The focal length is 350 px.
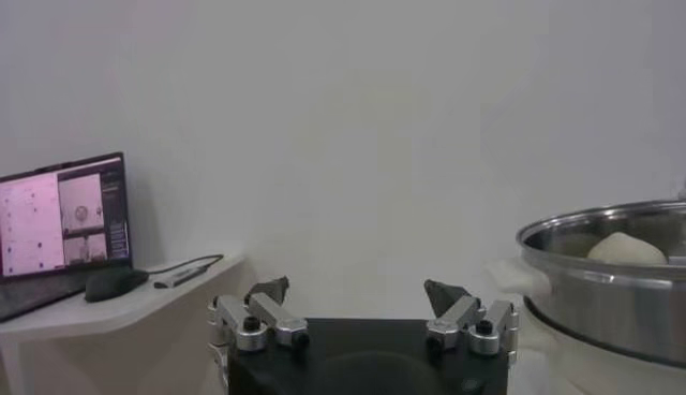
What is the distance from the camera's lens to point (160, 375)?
81.2cm

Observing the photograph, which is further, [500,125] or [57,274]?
[57,274]

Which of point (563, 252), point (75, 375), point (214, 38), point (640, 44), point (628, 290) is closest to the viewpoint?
point (628, 290)

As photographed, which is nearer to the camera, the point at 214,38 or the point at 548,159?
the point at 548,159

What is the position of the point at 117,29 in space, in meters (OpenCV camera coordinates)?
(-0.511, -0.381, 0.784)

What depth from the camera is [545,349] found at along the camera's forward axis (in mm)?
345

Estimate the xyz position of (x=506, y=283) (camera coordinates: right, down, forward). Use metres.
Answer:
(0.162, 0.085, 0.351)

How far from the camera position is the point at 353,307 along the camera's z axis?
0.721 m

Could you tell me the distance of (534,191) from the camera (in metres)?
0.637

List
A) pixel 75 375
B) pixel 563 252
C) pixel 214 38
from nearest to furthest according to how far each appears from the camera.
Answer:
pixel 563 252, pixel 214 38, pixel 75 375

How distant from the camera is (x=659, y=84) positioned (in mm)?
581

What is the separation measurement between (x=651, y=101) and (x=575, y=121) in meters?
0.117

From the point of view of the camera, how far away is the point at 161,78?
768 millimetres

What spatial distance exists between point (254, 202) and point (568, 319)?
589 mm

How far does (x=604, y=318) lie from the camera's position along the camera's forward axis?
28.3cm

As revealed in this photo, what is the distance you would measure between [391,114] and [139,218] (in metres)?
0.605

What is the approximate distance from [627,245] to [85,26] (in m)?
1.101

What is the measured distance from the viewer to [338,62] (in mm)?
690

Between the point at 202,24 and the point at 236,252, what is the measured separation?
48.9cm

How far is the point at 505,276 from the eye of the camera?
1.194 feet

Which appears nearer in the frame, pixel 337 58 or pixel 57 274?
pixel 337 58

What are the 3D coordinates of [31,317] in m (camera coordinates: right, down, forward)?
(-0.451, 0.169, 0.503)

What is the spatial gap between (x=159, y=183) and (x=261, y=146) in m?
0.256
